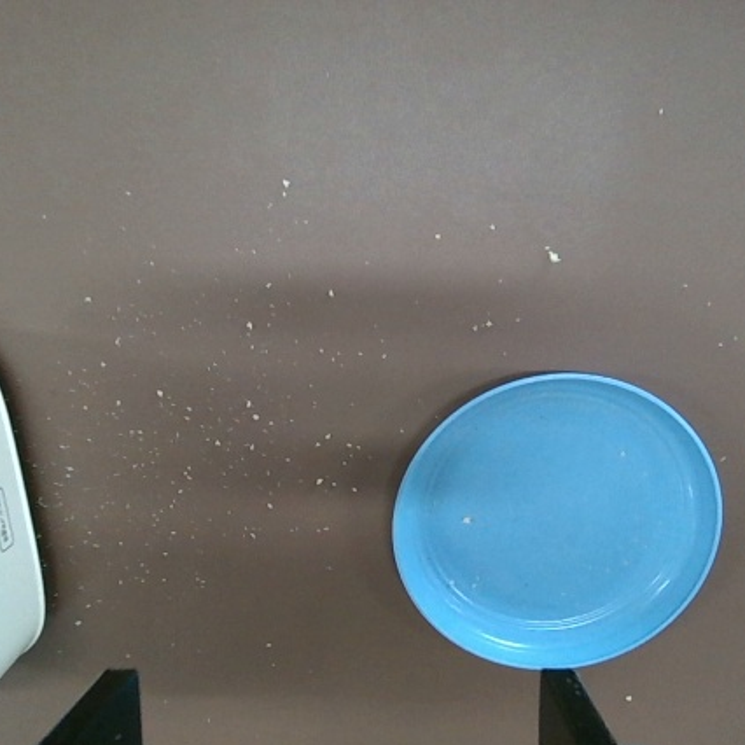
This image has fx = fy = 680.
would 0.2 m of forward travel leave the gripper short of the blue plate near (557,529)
Yep.
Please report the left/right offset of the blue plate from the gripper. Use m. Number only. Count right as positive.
0.12
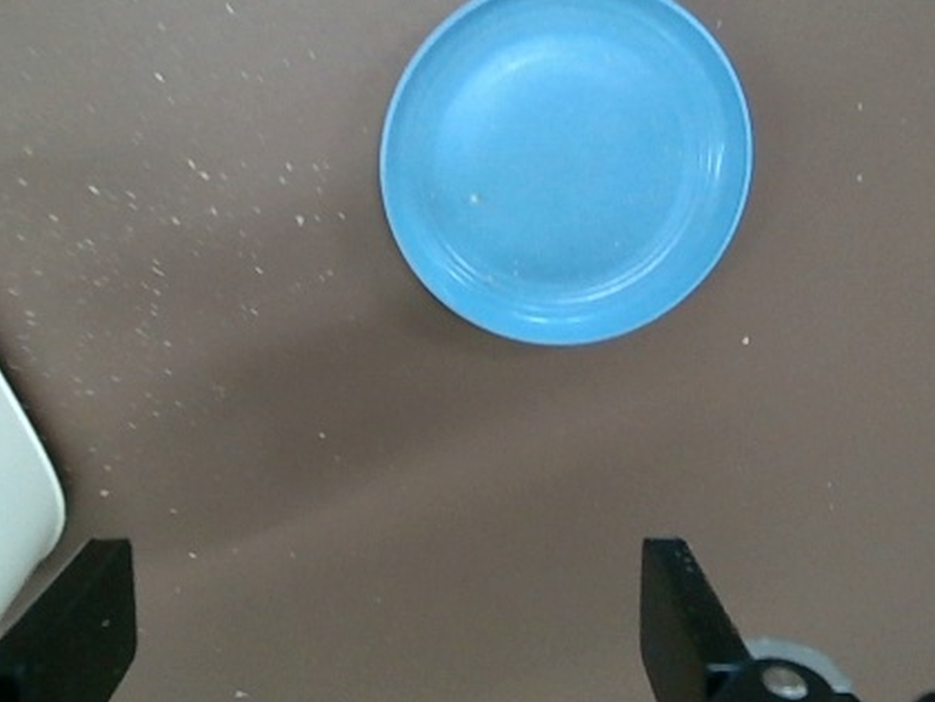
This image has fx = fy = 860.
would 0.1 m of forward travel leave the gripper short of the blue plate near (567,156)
Yep.
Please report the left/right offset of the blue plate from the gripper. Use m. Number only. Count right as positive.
0.08
